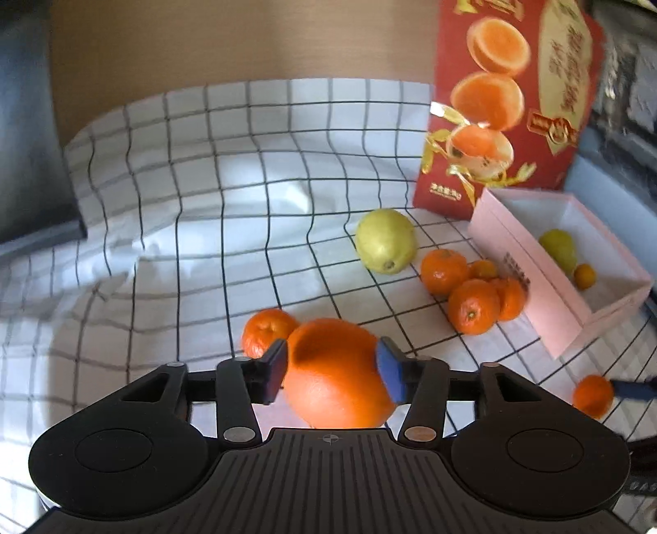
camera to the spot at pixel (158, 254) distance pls 0.27 m, roughly.
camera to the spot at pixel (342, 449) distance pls 0.06 m, roughly.
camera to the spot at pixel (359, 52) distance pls 0.29 m, roughly.
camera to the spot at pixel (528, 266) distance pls 0.26 m, roughly.
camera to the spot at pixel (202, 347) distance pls 0.23 m, roughly.
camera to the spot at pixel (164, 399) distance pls 0.07 m, roughly.
